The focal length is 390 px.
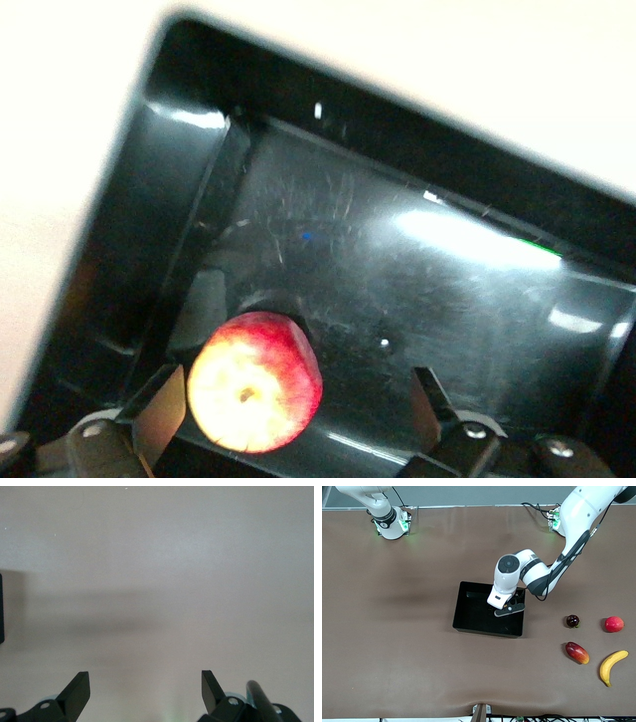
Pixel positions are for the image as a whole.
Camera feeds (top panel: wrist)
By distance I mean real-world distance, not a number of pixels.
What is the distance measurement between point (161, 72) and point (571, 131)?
0.251 metres

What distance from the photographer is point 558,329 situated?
0.841 feet

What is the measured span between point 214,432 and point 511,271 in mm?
204

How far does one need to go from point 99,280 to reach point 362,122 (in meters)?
0.148

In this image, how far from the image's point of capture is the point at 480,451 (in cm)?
9.7

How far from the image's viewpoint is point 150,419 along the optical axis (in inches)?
4.81

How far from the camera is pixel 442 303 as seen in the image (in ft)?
0.833

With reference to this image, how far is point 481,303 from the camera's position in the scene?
25.4 cm

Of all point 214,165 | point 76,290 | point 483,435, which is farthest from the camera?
point 214,165

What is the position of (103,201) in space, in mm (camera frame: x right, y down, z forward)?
(-90, -17, 157)

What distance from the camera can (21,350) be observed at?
10.18 inches

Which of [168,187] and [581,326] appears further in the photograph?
[581,326]

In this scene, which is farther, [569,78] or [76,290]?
[569,78]

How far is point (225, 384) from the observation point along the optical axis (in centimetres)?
18.7

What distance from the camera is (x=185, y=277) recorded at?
253 millimetres

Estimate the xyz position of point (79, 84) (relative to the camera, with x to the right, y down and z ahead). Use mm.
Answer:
(-158, -103, 249)

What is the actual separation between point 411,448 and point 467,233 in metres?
0.149

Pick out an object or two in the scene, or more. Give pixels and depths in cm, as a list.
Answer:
- red-and-yellow apple (254, 382): 18.7 cm
- box floor (398, 259): 25.2 cm
